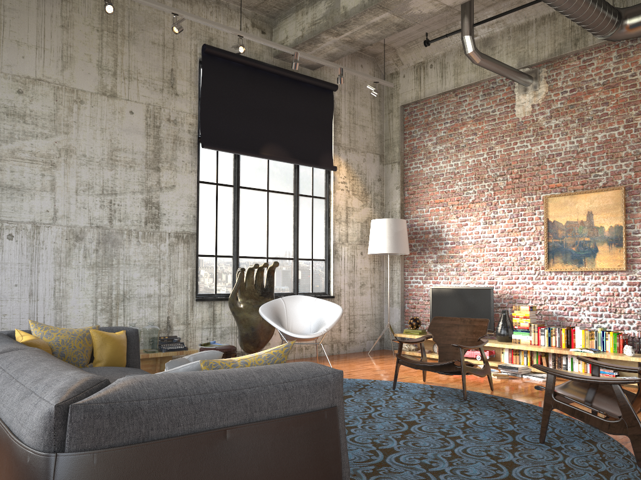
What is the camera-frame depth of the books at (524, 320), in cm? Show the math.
Edge pixels: (512, 320), (536, 320)
Actual size parallel to the image plane ≈ 33.1 cm
Apparent size = 536 − 512 = 24 px
Focal length ≈ 550 px
Distance = focal length × actual size ÷ apparent size = 550 × 33.1 ÷ 24 = 758.5 cm
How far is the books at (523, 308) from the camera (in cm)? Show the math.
Edge pixels: (512, 308), (536, 308)
Actual size parallel to the image plane ≈ 33.3 cm
Apparent size = 536 − 512 = 24 px
Distance = focal length × actual size ÷ apparent size = 550 × 33.3 ÷ 24 = 763.1 cm
